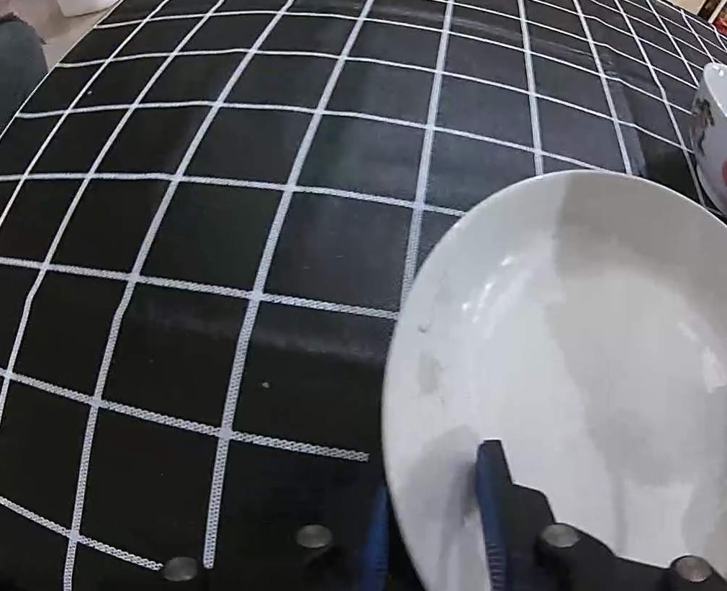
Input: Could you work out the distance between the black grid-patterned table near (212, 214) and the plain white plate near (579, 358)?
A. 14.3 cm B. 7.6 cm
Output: A.
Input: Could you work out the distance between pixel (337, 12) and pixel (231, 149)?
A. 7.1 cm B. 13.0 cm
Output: B.
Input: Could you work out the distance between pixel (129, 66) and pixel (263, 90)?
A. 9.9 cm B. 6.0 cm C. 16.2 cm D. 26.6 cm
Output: A.
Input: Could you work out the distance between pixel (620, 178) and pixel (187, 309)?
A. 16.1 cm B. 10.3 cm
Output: A.
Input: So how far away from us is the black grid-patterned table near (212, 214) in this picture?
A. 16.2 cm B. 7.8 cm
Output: A.
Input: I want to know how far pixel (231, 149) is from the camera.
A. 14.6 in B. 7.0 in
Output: B.
